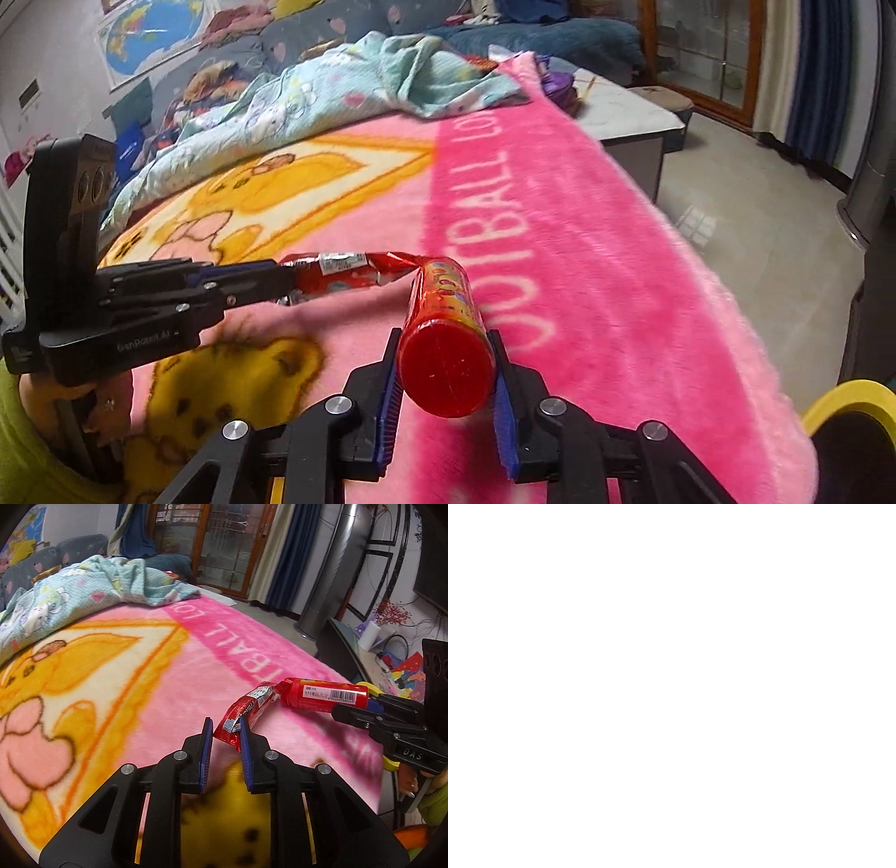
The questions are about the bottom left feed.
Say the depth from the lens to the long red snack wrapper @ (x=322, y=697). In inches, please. 5.9 in
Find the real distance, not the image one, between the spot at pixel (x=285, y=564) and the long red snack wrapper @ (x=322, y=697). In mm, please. 1966 mm
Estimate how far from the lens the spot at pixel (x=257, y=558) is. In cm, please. 172.4 cm
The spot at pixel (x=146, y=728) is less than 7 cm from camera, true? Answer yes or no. no
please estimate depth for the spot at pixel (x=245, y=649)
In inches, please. 10.1 in
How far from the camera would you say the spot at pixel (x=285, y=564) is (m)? 1.488 m
